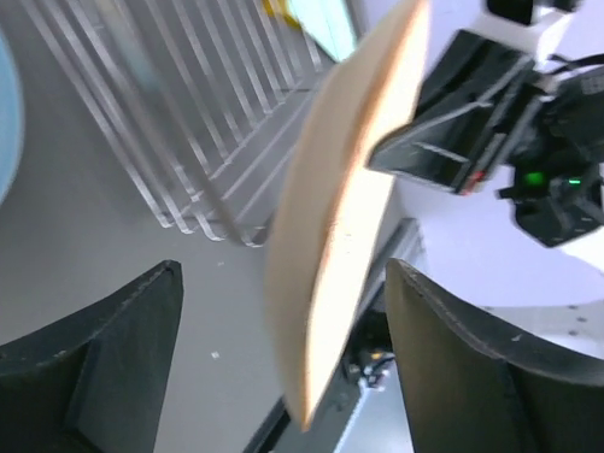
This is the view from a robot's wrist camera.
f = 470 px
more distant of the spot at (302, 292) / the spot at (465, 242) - The spot at (465, 242)
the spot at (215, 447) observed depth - 46.6 cm
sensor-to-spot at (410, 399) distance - 11.9 cm
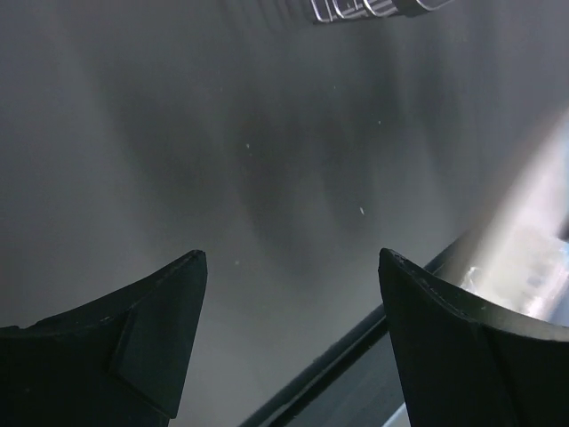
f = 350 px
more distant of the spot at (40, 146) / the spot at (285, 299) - The spot at (285, 299)
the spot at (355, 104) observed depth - 32.1 cm
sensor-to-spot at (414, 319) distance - 10.2 cm
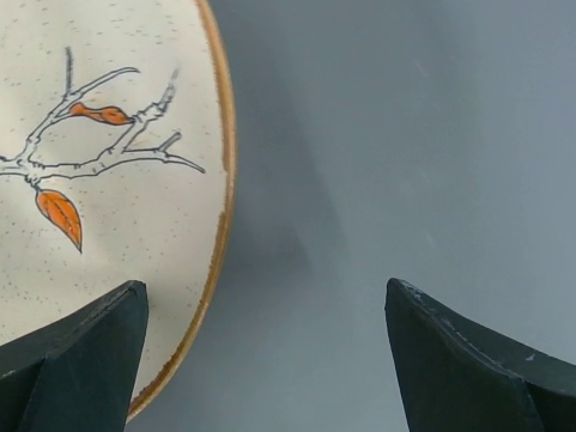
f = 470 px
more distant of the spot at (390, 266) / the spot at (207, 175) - The spot at (390, 266)
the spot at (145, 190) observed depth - 14.2 cm
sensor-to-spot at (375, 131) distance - 17.3 cm
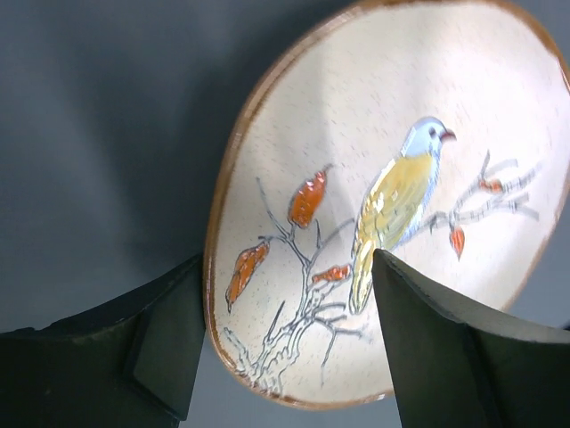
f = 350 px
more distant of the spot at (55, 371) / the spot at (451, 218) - The spot at (451, 218)
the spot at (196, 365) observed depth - 12.4 cm
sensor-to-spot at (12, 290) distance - 12.4 cm
